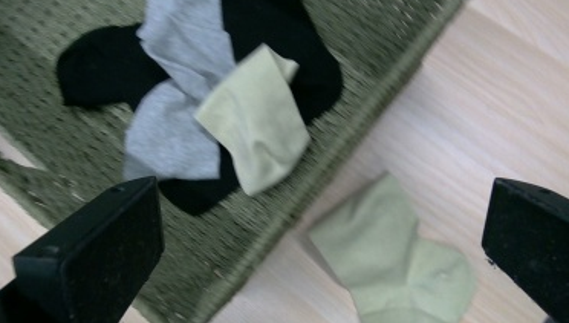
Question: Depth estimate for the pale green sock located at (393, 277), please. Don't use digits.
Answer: twenty-six centimetres

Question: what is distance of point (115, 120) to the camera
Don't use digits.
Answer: thirty-one centimetres

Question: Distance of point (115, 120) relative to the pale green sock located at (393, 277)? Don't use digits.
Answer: twenty-eight centimetres

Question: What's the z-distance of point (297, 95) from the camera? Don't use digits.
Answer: twenty-eight centimetres

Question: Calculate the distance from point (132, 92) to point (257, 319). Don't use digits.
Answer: twenty-two centimetres

